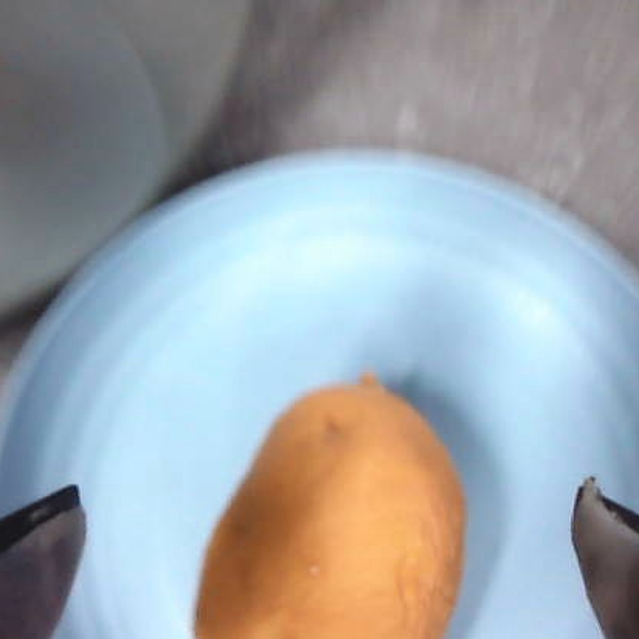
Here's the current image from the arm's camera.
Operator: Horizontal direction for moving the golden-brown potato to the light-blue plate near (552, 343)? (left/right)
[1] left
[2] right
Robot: [2]
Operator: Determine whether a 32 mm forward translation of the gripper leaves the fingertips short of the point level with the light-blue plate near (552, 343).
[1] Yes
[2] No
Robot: [1]
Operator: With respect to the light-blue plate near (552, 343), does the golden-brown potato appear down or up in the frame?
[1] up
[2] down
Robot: [2]
